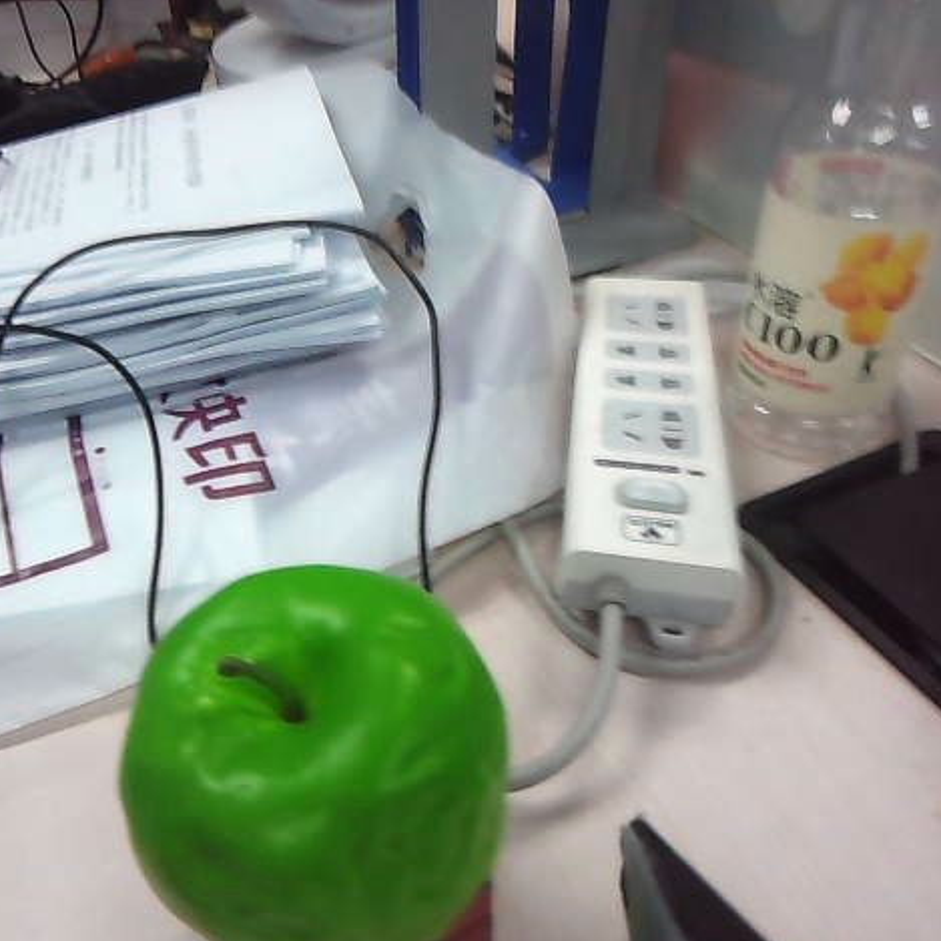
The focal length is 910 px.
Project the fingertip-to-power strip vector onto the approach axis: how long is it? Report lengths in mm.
233 millimeters
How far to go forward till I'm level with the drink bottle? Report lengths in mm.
264 millimeters
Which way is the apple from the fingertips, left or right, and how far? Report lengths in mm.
Right: 2 millimeters
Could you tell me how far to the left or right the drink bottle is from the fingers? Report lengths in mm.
Right: 184 millimeters
